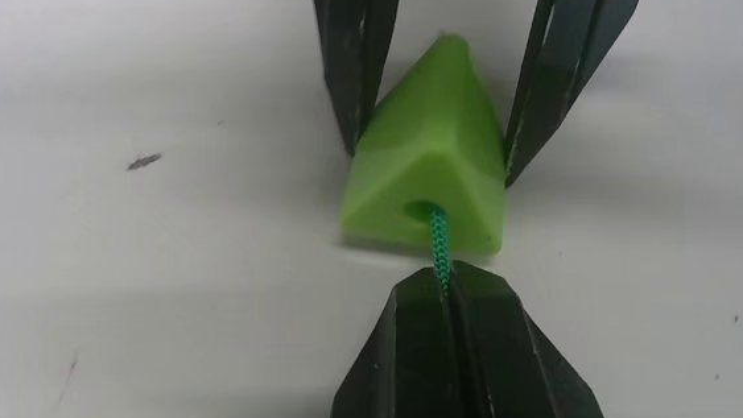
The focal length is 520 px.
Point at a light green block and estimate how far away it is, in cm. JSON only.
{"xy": [430, 147], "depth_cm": 8.1}
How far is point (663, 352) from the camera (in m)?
0.093
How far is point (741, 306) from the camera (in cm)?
9.7
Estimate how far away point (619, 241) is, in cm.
10.4
